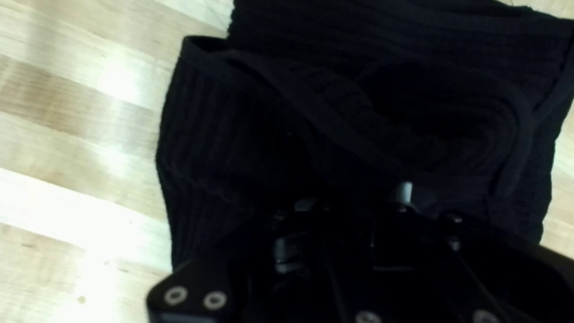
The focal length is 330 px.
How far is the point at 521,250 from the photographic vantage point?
10.2 centimetres

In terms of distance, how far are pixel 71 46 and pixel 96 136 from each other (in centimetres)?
4.5

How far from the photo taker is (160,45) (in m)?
0.169

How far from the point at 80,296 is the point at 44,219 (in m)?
0.045

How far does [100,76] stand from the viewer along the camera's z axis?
0.166 meters

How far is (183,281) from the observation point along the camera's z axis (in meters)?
0.088

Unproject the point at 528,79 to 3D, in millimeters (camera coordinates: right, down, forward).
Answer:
(122, -42, 167)

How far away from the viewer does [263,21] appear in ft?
0.559

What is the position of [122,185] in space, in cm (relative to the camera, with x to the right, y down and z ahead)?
(-8.7, 1.2, 17.2)

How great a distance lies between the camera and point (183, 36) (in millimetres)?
170

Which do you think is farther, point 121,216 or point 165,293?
point 121,216

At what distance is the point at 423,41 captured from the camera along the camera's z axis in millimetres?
170

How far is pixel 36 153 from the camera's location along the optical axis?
0.165 m

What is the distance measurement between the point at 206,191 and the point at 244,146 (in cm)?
2.9

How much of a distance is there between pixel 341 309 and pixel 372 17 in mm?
146

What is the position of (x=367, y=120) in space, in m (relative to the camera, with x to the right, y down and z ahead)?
(0.034, -0.018, 0.141)

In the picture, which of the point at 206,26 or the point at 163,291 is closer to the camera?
the point at 163,291

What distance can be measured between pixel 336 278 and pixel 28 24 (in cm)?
18.4

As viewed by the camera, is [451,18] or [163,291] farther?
[451,18]

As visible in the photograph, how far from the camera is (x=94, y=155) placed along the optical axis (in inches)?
6.66

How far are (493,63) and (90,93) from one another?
0.676 ft
